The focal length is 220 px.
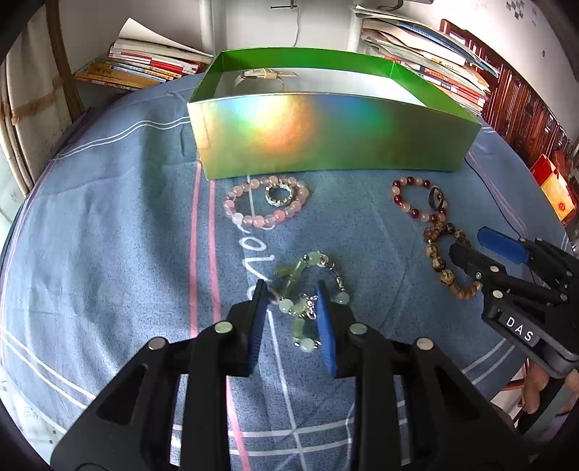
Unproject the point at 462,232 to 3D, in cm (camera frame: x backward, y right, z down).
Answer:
(-14.9, 14.9, 0.2)

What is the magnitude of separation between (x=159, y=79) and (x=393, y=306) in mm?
511

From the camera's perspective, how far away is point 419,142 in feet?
0.54

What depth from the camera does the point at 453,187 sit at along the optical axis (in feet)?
0.62

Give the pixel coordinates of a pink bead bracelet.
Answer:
(266, 201)

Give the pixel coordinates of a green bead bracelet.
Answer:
(304,298)

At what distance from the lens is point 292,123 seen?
14.1cm

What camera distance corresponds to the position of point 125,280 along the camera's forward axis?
0.403ft

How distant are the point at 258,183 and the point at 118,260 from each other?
5.00 inches

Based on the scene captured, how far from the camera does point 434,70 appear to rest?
0.28 metres

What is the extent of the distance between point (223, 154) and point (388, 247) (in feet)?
0.45

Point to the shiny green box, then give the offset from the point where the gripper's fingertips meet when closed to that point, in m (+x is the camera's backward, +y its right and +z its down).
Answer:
(326, 134), offset (-0.023, 0.028, -0.105)

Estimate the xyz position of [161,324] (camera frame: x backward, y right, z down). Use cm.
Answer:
(-10.9, -7.7, 5.6)

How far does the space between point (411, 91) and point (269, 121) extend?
0.25 m

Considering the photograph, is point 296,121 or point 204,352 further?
point 296,121

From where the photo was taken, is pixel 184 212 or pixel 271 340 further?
pixel 184 212

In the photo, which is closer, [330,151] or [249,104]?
[249,104]

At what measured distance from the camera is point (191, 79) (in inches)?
12.45

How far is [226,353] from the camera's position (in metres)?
0.07

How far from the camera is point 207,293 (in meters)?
0.12
